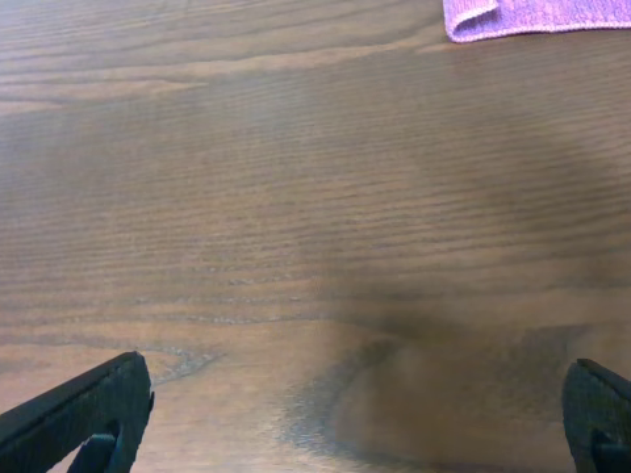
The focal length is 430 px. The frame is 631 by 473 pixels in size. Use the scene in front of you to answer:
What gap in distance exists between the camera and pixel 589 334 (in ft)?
0.539

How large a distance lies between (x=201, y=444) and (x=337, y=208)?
0.400 ft

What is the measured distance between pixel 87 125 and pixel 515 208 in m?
0.267

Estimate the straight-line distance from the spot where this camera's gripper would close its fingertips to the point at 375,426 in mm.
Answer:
84

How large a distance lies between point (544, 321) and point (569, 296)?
0.016 meters

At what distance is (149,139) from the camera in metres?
0.271

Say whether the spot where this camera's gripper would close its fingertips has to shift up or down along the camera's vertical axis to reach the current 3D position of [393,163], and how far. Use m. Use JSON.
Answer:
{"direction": "up", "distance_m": 0.073}

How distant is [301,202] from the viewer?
225 millimetres

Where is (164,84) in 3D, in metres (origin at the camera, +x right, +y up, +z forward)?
(-0.100, 0.102, 0.293)

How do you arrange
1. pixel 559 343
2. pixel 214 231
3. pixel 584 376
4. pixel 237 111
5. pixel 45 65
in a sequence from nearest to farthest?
pixel 584 376 < pixel 559 343 < pixel 214 231 < pixel 237 111 < pixel 45 65

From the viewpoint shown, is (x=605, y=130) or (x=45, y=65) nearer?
(x=605, y=130)

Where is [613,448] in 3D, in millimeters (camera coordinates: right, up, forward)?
(58, -41, 77)

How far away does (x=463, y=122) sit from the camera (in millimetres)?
228

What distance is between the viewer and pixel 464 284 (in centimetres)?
18.6

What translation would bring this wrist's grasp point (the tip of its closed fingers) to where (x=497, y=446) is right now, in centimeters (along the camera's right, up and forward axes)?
(6.0, -4.4, 5.9)

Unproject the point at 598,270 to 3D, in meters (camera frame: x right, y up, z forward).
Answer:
(0.124, -0.015, 0.175)

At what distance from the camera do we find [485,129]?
22.3 centimetres

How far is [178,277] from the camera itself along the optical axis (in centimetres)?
21.9

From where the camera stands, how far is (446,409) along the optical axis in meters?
0.164

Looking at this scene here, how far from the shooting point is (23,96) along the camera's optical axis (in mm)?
318

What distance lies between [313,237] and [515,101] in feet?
0.445

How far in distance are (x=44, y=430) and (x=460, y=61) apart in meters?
0.261

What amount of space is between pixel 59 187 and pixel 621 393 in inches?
11.42

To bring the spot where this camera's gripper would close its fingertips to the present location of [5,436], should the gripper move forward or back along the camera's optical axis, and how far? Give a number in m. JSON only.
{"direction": "back", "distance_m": 0.031}

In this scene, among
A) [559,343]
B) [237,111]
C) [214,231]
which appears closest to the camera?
[559,343]

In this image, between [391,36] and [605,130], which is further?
[391,36]

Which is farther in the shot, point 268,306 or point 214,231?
point 214,231
